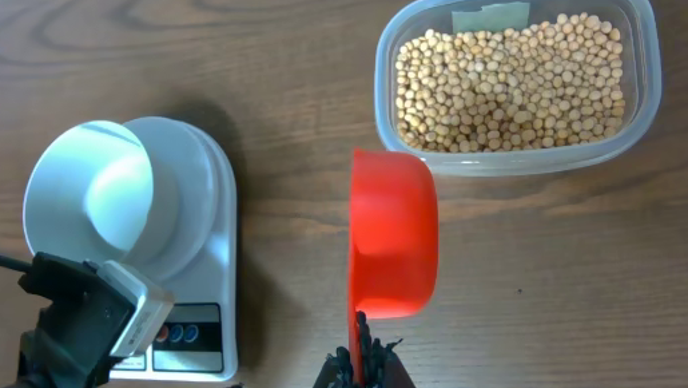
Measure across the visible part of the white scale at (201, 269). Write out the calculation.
Actual span ≈ 15.1 cm
Edge pixels: (30, 250), (237, 249)
Apparent span = √((237 - 30)² + (250 - 249)²) = 207 px
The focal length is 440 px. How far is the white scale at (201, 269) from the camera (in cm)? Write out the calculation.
Depth = focal length · actual span / apparent span = 440 · 15.1 / 207 = 32.1 cm
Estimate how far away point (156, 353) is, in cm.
35.7
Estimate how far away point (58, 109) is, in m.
0.452
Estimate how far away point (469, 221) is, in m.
0.320
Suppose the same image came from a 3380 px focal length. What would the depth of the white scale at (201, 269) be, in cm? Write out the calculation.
Depth = focal length · actual span / apparent span = 3380 · 15.1 / 207 = 246.6 cm
